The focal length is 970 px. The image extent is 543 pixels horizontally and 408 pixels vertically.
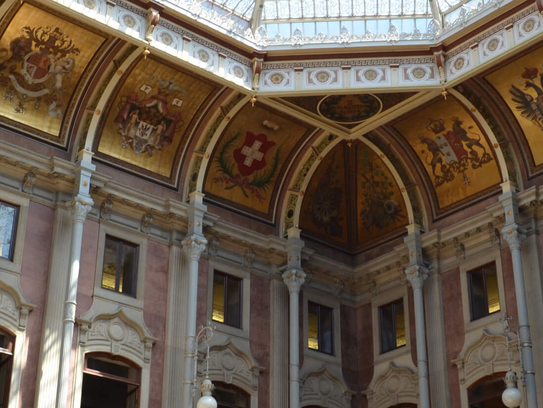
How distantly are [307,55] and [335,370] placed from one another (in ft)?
27.2

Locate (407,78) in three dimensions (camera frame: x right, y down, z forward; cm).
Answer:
(335, -308, 2352)

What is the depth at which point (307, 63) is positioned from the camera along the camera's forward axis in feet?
78.2

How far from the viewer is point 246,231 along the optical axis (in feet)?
82.1

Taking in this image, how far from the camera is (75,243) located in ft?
72.0

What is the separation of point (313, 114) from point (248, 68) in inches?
88.1

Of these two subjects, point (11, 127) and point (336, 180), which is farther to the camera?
point (336, 180)

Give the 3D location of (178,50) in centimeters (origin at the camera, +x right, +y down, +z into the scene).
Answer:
(-219, -359, 2277)

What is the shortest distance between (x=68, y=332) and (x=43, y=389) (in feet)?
4.33

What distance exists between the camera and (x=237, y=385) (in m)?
23.6

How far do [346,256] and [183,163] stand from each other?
18.7 feet

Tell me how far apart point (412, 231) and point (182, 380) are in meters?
7.23

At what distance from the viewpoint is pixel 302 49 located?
23681mm

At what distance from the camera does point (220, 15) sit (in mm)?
23813

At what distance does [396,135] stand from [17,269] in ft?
34.0

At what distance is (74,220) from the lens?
22.2m

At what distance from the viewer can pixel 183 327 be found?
2311 cm

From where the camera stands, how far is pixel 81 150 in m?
23.0

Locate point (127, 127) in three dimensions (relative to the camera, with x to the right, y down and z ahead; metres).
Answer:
(-3.56, -1.88, 24.05)
